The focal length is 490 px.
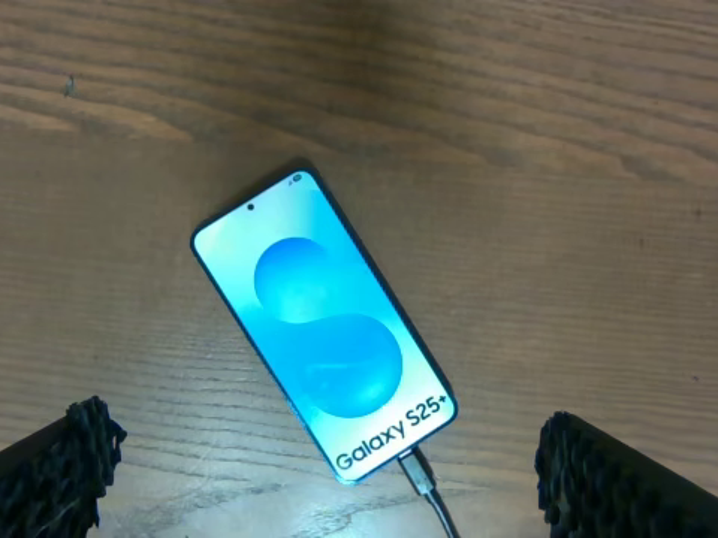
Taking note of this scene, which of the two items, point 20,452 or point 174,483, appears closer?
point 20,452

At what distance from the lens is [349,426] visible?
9.95 inches

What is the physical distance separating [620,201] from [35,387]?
13.14 inches

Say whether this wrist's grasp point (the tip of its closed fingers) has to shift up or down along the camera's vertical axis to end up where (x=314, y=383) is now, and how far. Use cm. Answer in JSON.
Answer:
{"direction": "down", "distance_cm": 2.5}

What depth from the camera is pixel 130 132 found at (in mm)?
248

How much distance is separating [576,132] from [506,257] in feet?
0.269

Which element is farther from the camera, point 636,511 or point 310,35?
point 310,35

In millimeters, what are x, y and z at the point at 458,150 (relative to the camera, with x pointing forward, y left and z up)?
(271, -54, 65)

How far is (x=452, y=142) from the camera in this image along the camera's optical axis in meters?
0.271

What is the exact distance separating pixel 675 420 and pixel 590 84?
19.7 cm

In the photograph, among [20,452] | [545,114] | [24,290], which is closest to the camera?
[20,452]

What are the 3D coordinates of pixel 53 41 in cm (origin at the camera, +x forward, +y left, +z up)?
(24.3, 16.1, 12.0)

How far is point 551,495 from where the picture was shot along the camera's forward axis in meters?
0.100

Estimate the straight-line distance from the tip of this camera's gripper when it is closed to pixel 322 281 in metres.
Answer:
0.159

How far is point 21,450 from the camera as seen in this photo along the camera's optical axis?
0.073 m

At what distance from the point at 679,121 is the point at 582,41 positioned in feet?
0.240

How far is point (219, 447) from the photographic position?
252 millimetres

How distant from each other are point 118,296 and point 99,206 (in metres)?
0.048

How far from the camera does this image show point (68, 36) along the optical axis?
0.244 metres

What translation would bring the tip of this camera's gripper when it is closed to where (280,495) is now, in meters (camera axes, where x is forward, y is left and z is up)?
(0.161, 0.035, -0.087)

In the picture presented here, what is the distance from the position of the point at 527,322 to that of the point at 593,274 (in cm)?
4.7

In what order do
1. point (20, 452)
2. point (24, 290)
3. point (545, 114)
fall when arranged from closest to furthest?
point (20, 452)
point (24, 290)
point (545, 114)

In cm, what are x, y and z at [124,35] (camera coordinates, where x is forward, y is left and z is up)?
(24.8, 12.4, 12.4)

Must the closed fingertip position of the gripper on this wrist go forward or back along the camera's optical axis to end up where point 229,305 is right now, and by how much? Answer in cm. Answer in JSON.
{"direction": "forward", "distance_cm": 15.1}

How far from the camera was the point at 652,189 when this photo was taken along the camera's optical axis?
0.939 ft

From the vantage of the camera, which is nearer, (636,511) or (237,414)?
(636,511)

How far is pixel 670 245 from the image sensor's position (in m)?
0.287
